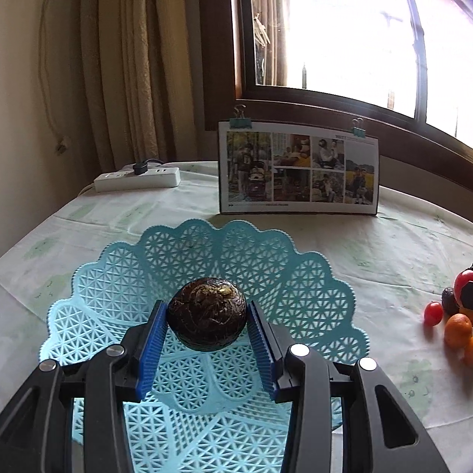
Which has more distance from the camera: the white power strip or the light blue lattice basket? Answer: the white power strip
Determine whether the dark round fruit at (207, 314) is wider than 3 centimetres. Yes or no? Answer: yes
